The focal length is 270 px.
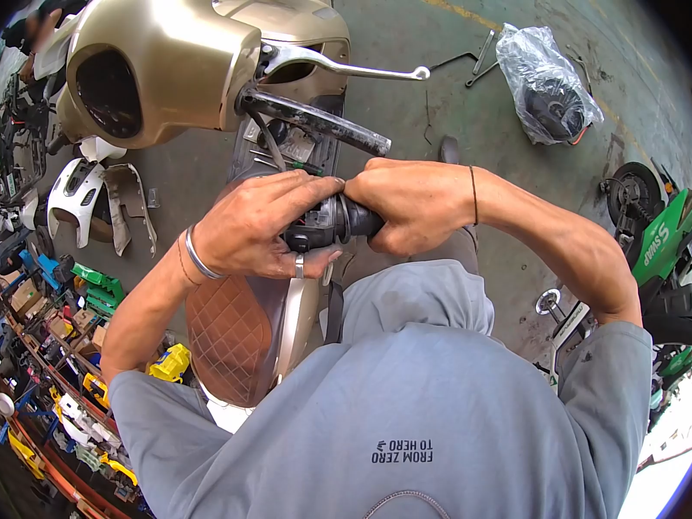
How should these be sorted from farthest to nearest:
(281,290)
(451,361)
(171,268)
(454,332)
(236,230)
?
(281,290)
(454,332)
(451,361)
(171,268)
(236,230)

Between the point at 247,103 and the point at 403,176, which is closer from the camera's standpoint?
the point at 403,176

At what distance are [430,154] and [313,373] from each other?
1.12m

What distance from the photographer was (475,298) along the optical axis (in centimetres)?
45.3

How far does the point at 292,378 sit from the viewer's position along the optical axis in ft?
0.91

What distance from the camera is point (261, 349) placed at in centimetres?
70.3

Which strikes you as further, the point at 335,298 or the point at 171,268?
the point at 335,298

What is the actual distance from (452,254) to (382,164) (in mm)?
397

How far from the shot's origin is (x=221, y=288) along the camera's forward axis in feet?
2.11

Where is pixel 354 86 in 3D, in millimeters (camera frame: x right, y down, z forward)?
(46, -771, 997)

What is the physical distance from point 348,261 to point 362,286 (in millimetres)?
172

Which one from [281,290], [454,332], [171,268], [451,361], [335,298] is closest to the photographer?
[171,268]

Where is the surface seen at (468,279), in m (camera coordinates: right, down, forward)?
(0.239, 0.037, 0.480)

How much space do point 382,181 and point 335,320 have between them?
340 millimetres

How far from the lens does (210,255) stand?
0.20 m

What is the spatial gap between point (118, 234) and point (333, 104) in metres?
1.76

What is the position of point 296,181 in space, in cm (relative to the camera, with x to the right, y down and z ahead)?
(-3.7, -6.0, 19.6)

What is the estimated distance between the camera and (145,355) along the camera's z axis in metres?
0.23

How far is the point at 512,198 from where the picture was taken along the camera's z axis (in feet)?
0.55

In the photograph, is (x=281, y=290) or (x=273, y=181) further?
(x=281, y=290)

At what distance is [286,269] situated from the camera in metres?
0.21

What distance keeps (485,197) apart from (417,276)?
32.2cm

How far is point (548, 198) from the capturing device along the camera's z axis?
1094 mm
